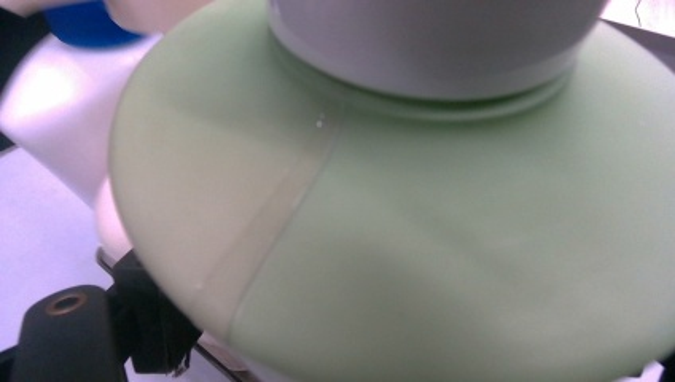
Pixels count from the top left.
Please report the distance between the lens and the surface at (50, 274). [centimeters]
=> About 28.7 centimeters.
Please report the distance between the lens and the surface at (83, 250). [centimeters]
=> About 30.1 centimeters.
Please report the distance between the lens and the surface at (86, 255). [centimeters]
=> About 29.8 centimeters.
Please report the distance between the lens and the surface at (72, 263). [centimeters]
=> About 29.4 centimeters.
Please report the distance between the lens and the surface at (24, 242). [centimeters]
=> About 30.4 centimeters.
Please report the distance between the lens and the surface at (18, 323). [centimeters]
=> About 26.3 centimeters.
